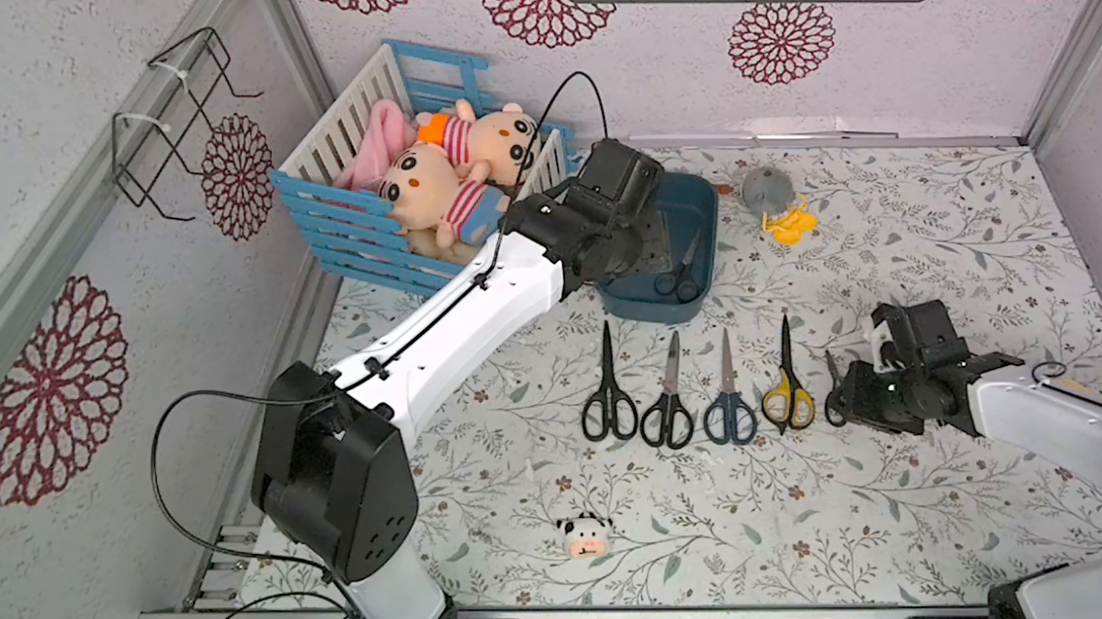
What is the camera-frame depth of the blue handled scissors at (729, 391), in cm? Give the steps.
Edge pixels: (729, 341), (729, 441)
Real size ≈ 13.6 cm
Size in pixels = 441 - 341 = 100 px
Focal length ≈ 730 px
Depth = focal length × real size / size in pixels = 730 × 13.6 / 100 = 99.3 cm
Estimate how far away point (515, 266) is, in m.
0.556
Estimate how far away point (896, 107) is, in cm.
125.8
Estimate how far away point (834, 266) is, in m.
1.078
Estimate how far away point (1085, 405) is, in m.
0.556
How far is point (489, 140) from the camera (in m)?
1.063
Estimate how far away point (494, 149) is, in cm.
105.6
